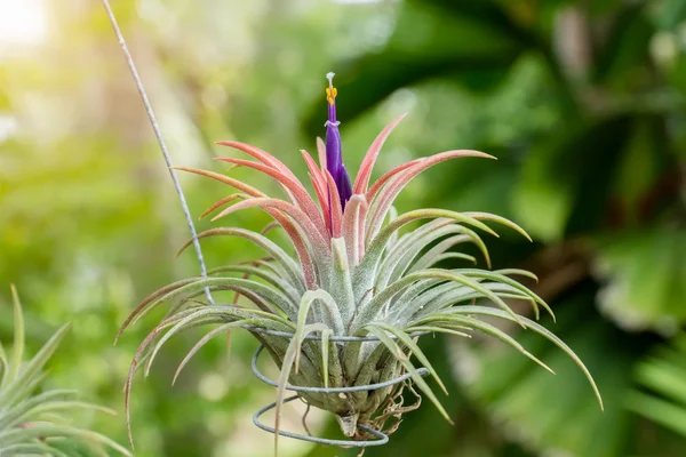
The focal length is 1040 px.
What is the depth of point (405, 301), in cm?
22.0
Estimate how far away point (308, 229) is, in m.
0.216
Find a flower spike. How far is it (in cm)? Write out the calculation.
Position in the image: (335, 146)
Endpoints: (327, 73), (343, 208)
Size in pixels = √((343 - 327)² + (208 - 73)²) = 136 px
Actual size ≈ 2.9 cm
Distance from the camera = focal length × actual size / size in pixels = 1040 × 2.9 / 136 = 22.2 cm
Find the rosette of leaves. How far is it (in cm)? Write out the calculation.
Position in the image: (347, 281)
Endpoints: (151, 295), (549, 309)
Size in pixels = √((549 - 151)² + (309 - 295)²) = 398 px
Actual size ≈ 8.4 cm
Distance from the camera = focal length × actual size / size in pixels = 1040 × 8.4 / 398 = 21.9 cm
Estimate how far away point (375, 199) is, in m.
0.225
